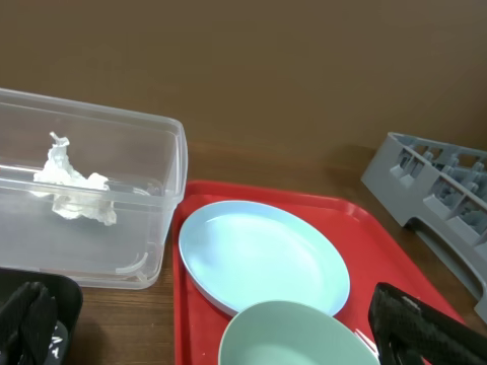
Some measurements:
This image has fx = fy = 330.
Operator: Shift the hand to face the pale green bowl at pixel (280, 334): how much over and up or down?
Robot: right: 0.056 m, down: 0.156 m
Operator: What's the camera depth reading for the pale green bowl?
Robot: 0.268 m
